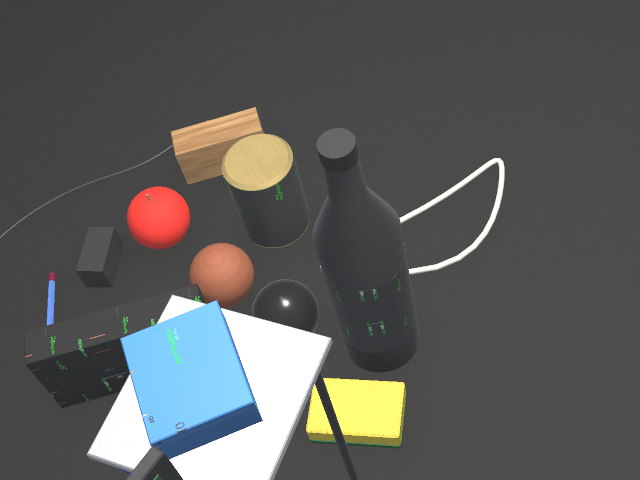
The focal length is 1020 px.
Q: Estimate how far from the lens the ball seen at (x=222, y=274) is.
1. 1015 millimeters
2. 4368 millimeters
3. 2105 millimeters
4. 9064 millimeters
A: 1.
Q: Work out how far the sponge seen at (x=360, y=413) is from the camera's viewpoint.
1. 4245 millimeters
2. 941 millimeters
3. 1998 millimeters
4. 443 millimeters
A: 2.
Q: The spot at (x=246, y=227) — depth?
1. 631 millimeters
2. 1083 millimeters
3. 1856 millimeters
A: 2.
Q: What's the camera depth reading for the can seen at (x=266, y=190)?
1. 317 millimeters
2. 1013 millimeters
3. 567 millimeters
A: 2.
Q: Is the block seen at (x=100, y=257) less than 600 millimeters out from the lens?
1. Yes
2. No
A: 2.
